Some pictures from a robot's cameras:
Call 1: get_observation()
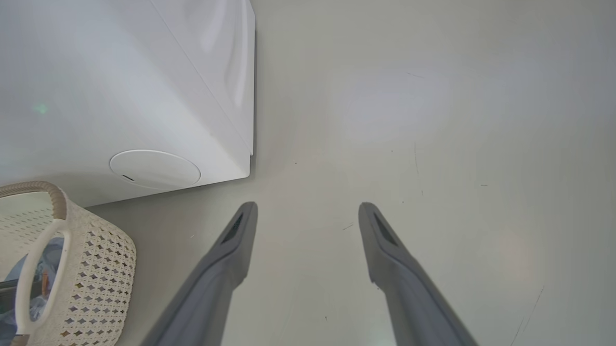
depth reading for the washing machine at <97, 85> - 19.8 cm
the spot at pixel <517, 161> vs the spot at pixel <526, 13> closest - the spot at pixel <517, 161>
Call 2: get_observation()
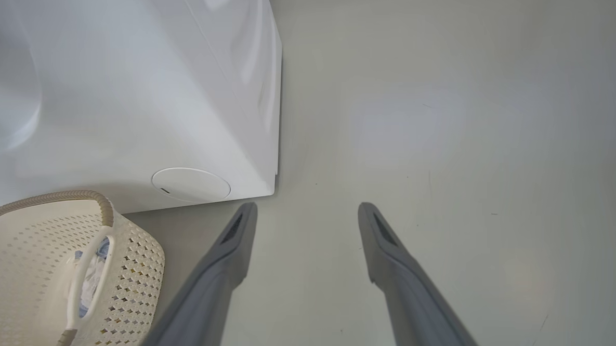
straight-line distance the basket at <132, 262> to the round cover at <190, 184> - 12.1 cm
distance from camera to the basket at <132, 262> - 31.9 cm
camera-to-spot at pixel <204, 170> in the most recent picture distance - 32.7 cm
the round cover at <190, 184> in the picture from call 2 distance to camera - 35.7 cm
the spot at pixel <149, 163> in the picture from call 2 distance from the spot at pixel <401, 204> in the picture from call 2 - 33.6 cm
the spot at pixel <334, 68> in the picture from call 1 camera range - 45.1 cm
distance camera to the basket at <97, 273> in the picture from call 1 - 28.3 cm
